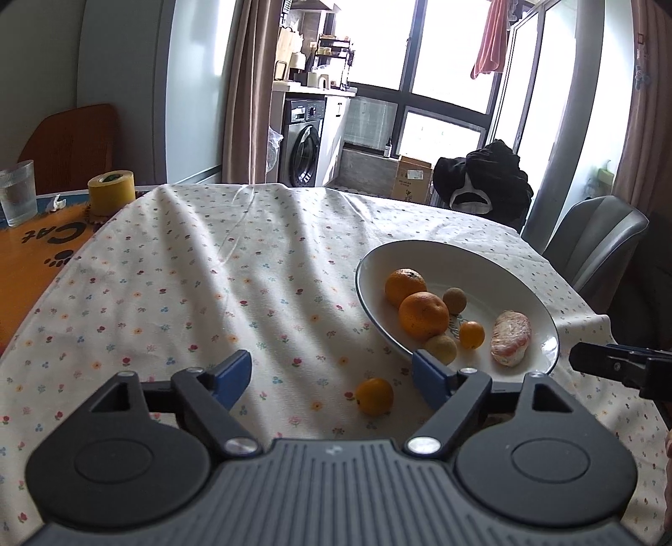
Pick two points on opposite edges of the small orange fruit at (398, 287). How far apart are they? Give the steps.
Physical size ≈ 3.7 cm
Opposite edges: (386, 296), (419, 274)
Apparent size = √((419 - 386)² + (296 - 274)²) = 40 px
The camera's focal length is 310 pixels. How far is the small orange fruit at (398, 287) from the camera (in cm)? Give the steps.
Depth = focal length × physical size / apparent size = 310 × 3.7 / 40 = 28.7 cm
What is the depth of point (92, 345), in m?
0.195
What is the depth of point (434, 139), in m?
2.595
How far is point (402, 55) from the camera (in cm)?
222.1
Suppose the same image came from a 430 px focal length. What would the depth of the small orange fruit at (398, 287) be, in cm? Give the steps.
Depth = focal length × physical size / apparent size = 430 × 3.7 / 40 = 39.8 cm
